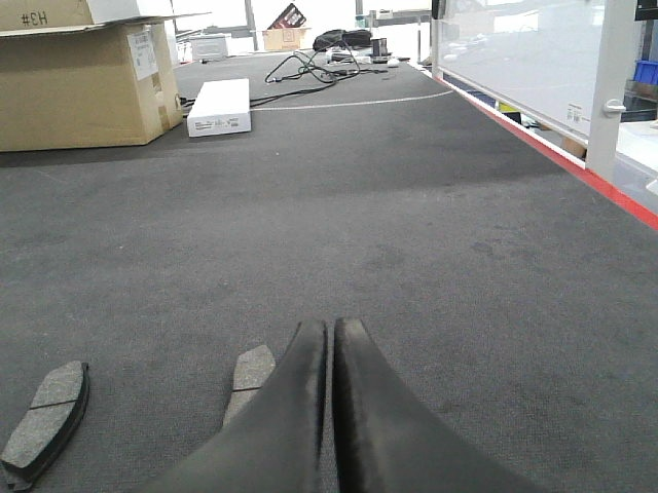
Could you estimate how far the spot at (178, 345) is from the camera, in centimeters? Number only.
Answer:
43.0
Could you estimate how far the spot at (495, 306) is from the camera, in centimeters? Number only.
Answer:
45.0
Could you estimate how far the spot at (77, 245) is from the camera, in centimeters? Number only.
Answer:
63.4
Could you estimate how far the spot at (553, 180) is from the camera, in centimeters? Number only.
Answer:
73.3
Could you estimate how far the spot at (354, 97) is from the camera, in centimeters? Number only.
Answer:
148.4
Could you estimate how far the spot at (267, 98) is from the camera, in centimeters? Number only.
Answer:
158.7
